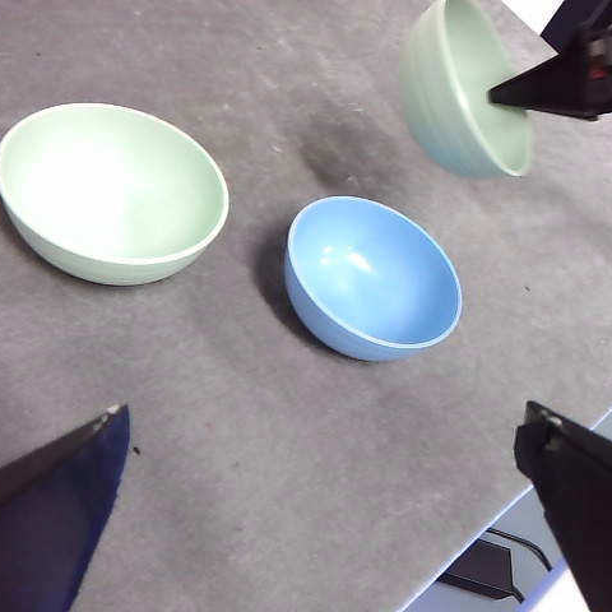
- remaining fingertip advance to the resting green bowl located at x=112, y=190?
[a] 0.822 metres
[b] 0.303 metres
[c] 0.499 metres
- b
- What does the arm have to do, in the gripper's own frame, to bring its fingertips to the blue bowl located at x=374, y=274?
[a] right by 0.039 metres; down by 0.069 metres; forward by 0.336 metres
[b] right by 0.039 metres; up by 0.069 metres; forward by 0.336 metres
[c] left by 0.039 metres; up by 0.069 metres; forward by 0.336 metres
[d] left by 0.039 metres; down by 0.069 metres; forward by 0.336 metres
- a
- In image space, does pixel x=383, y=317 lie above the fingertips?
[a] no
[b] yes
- b
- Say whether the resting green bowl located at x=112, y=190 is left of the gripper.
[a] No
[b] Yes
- b
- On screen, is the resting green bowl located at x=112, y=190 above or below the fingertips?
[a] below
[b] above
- b
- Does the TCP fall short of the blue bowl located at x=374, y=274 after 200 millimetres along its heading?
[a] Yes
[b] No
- a
